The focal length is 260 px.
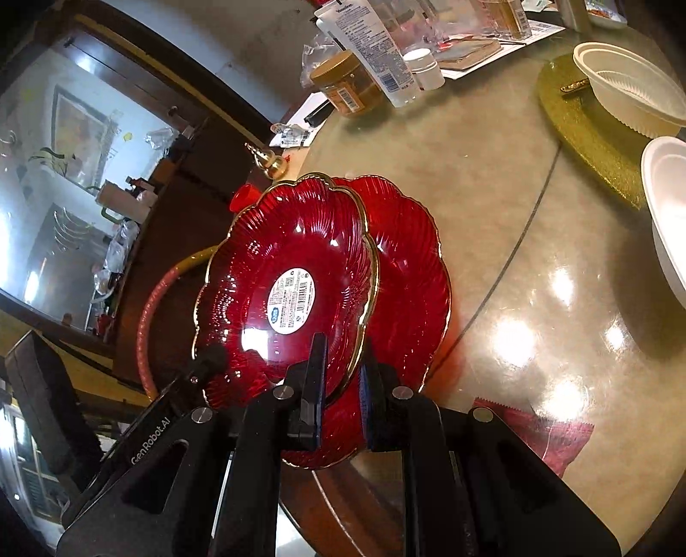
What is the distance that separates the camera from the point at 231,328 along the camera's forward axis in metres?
0.186

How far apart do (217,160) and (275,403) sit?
131.7 centimetres

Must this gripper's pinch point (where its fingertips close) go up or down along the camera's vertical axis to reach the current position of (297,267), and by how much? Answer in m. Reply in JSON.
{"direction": "up", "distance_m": 0.045}

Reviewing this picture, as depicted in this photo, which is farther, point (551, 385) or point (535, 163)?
point (535, 163)

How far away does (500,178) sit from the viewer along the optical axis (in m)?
0.185

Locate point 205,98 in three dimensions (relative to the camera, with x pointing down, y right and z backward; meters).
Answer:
(-1.002, -0.741, -1.062)

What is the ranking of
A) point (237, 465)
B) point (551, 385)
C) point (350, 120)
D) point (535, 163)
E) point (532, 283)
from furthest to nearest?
point (350, 120) → point (535, 163) → point (532, 283) → point (551, 385) → point (237, 465)

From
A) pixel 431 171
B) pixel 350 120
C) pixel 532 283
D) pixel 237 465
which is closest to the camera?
pixel 237 465

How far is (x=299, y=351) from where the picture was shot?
5.82 inches

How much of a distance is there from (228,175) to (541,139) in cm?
127.0

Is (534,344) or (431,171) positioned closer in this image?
(534,344)

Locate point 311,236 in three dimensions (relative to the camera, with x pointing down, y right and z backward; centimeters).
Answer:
(-2.8, -1.8, -17.0)

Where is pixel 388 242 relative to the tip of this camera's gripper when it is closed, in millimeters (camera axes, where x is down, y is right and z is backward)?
(-57, 26, -14)

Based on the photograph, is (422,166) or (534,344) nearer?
(534,344)

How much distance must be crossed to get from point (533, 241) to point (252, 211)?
0.212m

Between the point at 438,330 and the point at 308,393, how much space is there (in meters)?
0.072

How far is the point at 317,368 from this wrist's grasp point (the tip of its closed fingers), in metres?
0.036

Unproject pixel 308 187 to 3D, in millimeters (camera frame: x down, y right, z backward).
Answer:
(-60, -20, -164)

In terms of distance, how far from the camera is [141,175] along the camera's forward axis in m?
0.846

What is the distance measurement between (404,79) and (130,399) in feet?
3.639

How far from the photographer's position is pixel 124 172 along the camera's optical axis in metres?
0.788

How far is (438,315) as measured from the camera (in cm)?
12.4

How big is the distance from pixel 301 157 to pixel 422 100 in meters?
0.210

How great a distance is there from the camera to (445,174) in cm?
22.0

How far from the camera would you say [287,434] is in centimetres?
6.8

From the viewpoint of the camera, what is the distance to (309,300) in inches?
6.08

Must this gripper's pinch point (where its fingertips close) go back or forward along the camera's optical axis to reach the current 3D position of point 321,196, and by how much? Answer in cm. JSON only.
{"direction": "forward", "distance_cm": 2.9}
